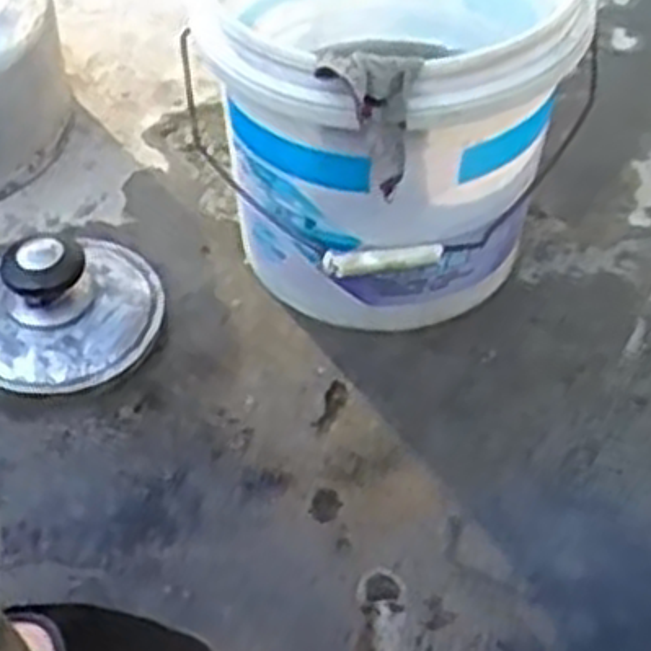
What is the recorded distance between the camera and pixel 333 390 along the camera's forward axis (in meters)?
0.700

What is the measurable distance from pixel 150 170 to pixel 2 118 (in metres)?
0.115

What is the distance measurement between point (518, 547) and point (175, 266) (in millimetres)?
295

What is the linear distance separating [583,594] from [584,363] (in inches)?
6.10

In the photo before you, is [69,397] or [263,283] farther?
[263,283]

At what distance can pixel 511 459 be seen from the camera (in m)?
0.661

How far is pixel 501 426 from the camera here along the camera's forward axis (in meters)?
0.681

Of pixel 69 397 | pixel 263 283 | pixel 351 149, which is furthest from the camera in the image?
pixel 263 283

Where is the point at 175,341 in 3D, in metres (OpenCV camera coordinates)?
(-0.095, 0.010, 0.729)

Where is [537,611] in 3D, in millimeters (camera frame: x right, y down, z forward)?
(107, 146, 606)

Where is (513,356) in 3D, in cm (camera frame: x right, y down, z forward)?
(11.2, 1.9, 72.3)

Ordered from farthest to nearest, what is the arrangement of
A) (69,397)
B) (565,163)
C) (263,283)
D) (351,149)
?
(565,163) > (263,283) > (69,397) > (351,149)

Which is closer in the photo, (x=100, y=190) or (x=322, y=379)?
(x=322, y=379)

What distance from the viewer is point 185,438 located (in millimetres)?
677

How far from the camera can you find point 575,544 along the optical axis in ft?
2.063

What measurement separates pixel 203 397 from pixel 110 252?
0.420ft

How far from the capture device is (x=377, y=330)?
736mm

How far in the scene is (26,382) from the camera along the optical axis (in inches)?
27.23

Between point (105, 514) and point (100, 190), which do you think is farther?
point (100, 190)

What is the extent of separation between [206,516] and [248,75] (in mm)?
239

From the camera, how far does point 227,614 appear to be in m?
0.604

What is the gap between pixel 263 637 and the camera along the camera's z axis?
23.39 inches

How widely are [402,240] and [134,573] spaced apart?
237mm
